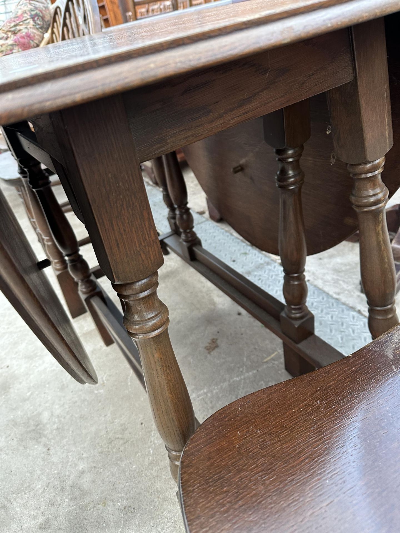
the turned table leg at pixel (128,250) depth estimate	68.8 cm
the point at (37,324) or the point at (186,412) in front	the point at (37,324)
closer one (the point at (359,79), the point at (269,445))	the point at (269,445)
3D dist the turned table leg at pixel (128,250) to the point at (186,412)	26.2 cm
